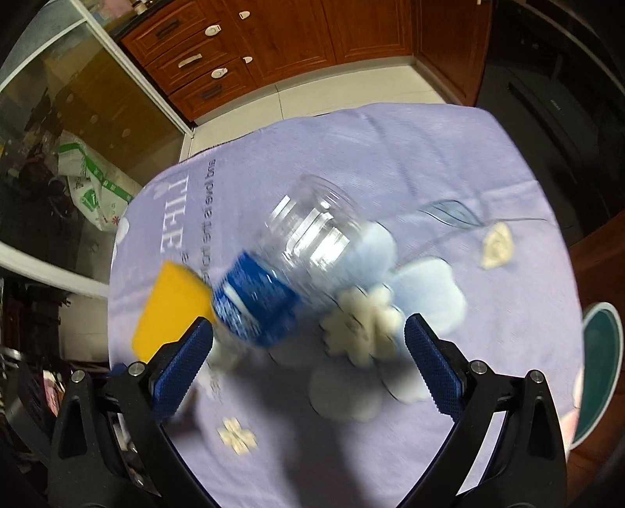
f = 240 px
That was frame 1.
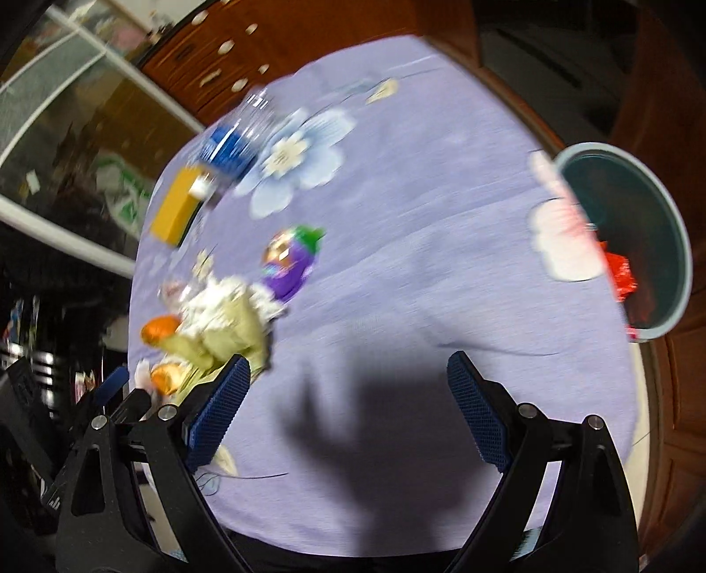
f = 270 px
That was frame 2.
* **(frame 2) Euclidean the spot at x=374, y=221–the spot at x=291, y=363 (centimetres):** 13.1
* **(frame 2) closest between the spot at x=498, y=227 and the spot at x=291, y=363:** spot at x=498, y=227
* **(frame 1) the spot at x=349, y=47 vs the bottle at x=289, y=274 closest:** bottle at x=289, y=274
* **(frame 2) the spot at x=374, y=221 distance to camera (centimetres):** 21.2
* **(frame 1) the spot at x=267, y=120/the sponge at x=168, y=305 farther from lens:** spot at x=267, y=120
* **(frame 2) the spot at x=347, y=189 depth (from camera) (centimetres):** 23.3
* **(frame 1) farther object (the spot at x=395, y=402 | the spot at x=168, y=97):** spot at x=168, y=97
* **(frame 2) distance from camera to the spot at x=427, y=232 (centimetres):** 19.1
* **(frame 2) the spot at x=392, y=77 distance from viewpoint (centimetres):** 26.1
